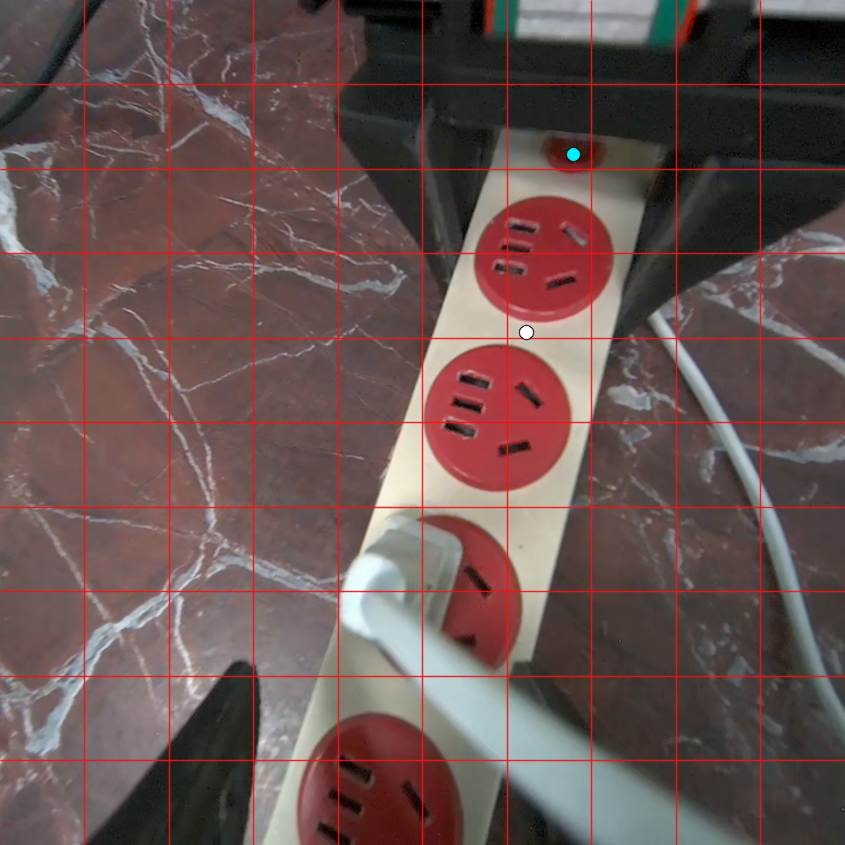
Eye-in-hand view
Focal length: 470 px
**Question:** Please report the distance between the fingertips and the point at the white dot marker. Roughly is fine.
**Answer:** 0.09 metres from the fingertips.

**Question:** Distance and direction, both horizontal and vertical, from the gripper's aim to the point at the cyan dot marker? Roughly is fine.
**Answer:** Shift it 0.05 metres right and 0.09 metres up.

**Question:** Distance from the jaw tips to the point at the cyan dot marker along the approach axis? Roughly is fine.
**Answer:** Something like 0.09 metres.

